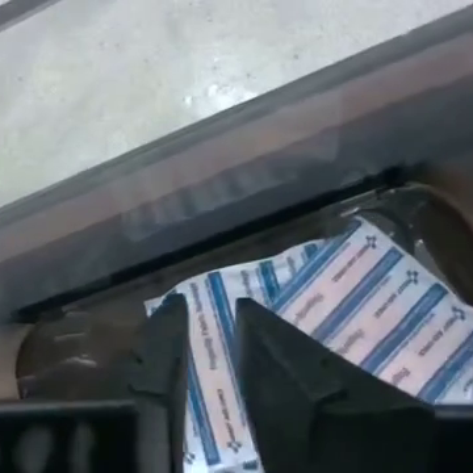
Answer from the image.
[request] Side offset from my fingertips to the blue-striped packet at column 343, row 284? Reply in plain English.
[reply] The lateral move that lines the hand up with the blue-striped packet at column 343, row 284 is 47 mm to the right.
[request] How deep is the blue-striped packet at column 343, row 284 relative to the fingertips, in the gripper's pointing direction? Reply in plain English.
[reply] Counting only the direction the gripper points, the blue-striped packet at column 343, row 284 is ahead of the jaw tips by 34 mm.
